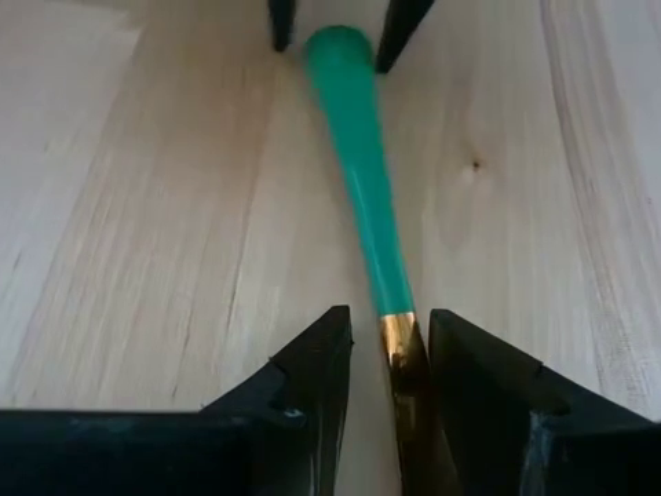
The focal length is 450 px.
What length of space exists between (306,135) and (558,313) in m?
0.086

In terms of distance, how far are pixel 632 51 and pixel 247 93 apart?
14.2 cm

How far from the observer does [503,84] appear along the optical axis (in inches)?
5.87

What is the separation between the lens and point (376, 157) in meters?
0.125

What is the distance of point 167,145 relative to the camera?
4.97 inches

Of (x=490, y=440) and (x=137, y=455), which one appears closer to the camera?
(x=137, y=455)

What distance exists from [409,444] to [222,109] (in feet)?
0.342

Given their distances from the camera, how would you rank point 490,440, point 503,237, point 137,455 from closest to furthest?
point 137,455 → point 490,440 → point 503,237

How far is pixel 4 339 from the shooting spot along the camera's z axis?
3.96 inches

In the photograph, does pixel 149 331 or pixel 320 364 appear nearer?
pixel 320 364

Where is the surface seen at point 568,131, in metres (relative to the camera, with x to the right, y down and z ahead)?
(0.077, -0.038, 0.143)

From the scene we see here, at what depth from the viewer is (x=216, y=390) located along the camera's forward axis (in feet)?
0.329

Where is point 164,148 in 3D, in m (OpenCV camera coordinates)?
(-0.047, -0.028, 0.126)

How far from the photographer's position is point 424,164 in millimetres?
132

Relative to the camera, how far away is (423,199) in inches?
5.00

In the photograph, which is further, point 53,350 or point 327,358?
point 53,350

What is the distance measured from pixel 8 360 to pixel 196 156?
0.219 ft

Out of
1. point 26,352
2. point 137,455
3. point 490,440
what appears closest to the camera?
point 137,455

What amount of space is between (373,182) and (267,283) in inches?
1.55

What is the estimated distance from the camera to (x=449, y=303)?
114 mm

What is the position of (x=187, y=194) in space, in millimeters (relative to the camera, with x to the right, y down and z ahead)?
(-38, -14, 120)

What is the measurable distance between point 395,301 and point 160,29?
0.381 feet

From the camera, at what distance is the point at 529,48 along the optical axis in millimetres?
158
